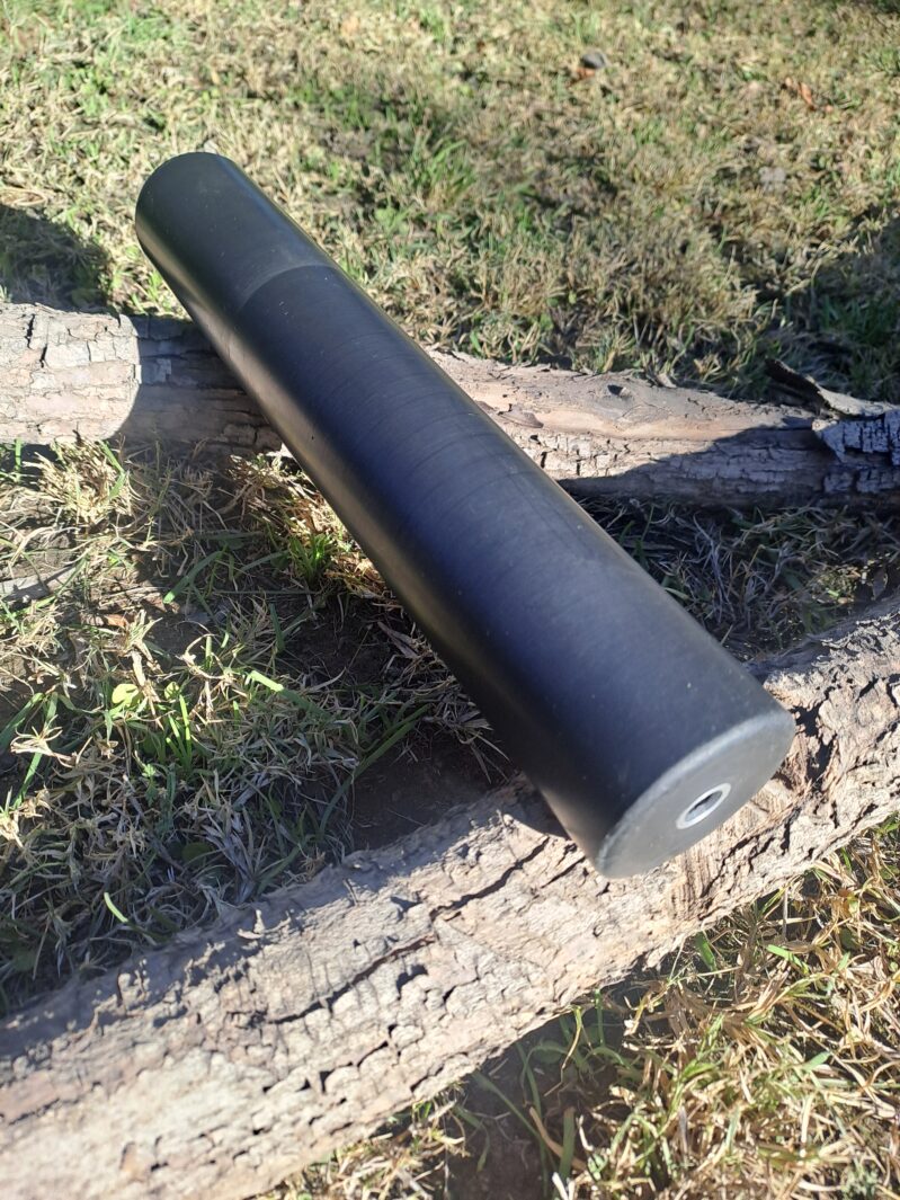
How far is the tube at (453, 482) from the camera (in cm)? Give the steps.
Edge pixels: (137, 202), (742, 806)
Physical size ≈ 24.4 cm
Apparent size = sqrt((742 - 137)^2 + (806 - 202)^2) = 855 px
Focal length ≈ 870 px
Depth = focal length * physical size / apparent size = 870 * 24.4 / 855 = 24.8 cm
